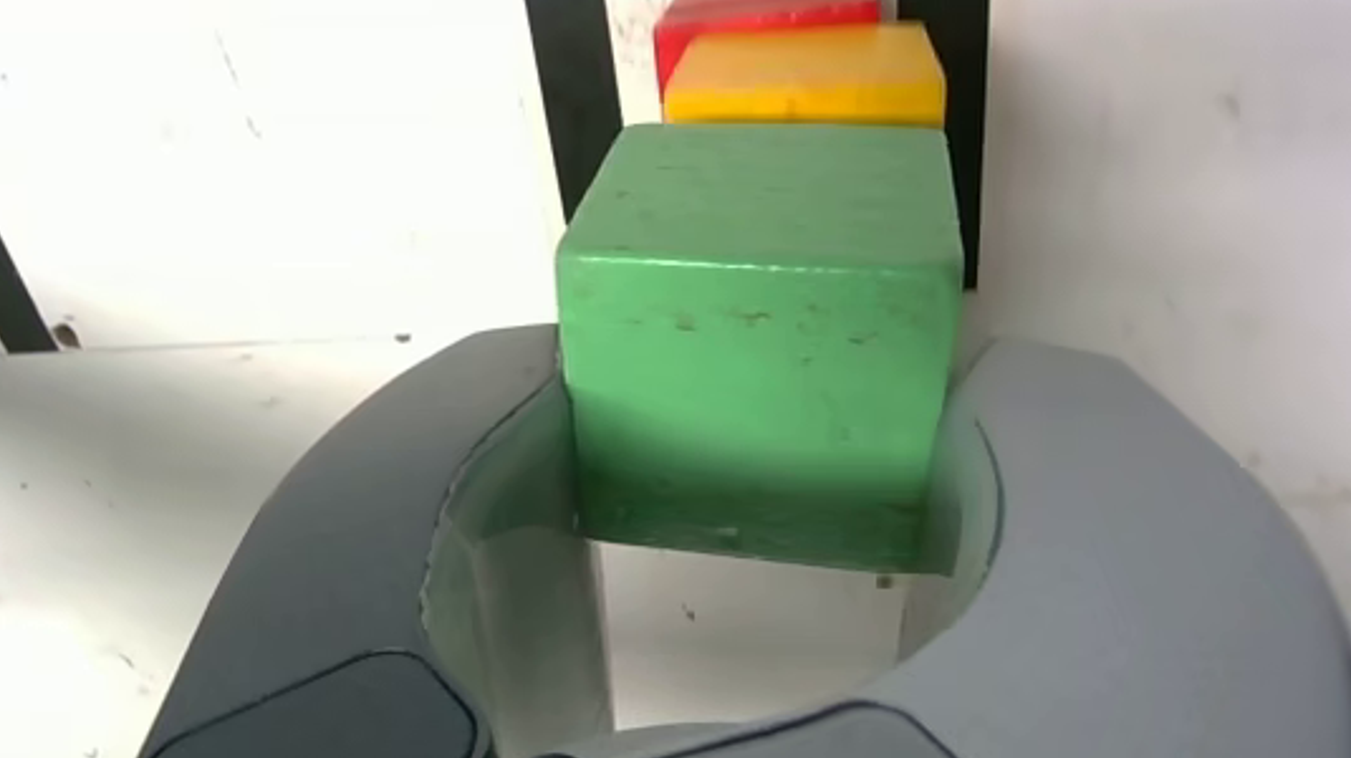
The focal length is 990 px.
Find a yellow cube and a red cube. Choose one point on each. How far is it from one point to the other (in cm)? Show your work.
Yellow cube: at (809, 74), depth ≈ 14.9 cm
Red cube: at (768, 6), depth ≈ 18.2 cm
Offset across the image ≈ 2.4 cm
Depth offset = 18.2 − 14.9 = 3.3 cm
Distance = √(offset across the image² + depth offset²) = √(2.4² + 3.3²) = 4.1 cm
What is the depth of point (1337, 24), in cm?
19.0
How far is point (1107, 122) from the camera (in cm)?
20.9
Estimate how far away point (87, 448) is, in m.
0.33
